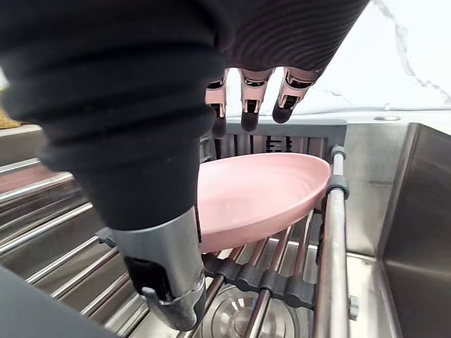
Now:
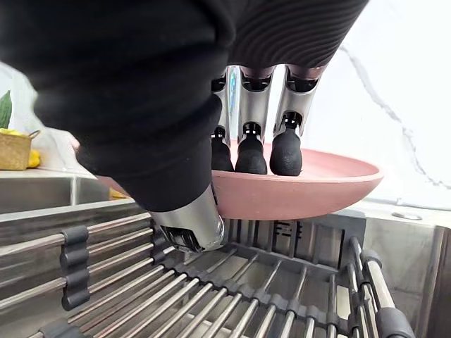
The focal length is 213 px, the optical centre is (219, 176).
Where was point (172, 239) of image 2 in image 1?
on the gripper
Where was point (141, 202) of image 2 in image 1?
on the gripper
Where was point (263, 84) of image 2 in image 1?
on the gripper
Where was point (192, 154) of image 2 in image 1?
on the gripper
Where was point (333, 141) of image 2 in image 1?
hidden
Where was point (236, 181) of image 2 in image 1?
moved
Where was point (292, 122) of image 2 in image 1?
moved
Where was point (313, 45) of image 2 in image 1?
on the gripper
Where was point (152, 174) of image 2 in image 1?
on the gripper
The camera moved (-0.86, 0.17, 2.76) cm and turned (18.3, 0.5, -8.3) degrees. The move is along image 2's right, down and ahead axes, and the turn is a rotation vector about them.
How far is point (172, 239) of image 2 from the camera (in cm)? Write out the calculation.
Same point in image 1: it moves with the camera, so can't triangulate
Depth by eye ~ 9.7 cm
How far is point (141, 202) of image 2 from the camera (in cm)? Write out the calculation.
Same point in image 1: it moves with the camera, so can't triangulate
Depth by eye ~ 7.5 cm
